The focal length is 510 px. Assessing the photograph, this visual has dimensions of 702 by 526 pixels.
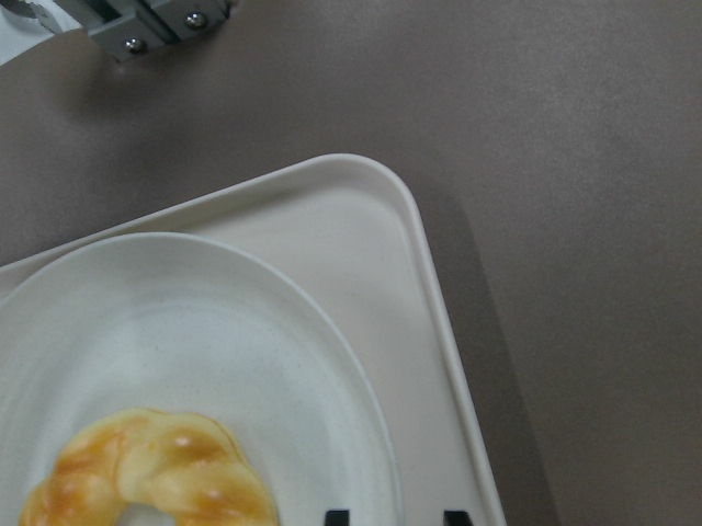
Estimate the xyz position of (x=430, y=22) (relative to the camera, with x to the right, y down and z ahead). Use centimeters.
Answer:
(3.3, -10.1, 21.3)

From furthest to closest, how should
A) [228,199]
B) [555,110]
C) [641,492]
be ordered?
[228,199]
[555,110]
[641,492]

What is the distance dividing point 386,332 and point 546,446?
67 mm

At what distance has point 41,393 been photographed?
212 millimetres

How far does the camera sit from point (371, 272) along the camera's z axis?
199mm

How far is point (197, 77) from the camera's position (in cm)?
24.1

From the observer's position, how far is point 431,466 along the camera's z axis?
17.9 cm

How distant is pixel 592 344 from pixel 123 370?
18.2cm

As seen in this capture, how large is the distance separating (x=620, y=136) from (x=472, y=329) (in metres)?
0.09

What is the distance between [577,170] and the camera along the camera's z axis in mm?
186

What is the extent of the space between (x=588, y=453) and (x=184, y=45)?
0.803ft

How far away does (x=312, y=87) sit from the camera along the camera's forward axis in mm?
223

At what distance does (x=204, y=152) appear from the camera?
0.760ft

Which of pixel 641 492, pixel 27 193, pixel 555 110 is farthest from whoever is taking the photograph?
pixel 27 193

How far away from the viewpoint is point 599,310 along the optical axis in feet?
0.57

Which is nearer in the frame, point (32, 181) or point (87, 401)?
point (87, 401)

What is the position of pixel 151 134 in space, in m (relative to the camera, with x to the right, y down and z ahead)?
(-0.095, -0.061, 0.242)

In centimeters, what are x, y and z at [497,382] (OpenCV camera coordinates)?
(5.1, 4.3, 17.9)

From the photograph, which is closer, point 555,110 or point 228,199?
point 555,110

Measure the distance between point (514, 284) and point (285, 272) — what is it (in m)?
0.09

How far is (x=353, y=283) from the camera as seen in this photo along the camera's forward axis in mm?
200

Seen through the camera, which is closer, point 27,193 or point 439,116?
point 439,116

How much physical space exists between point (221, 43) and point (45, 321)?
147 millimetres
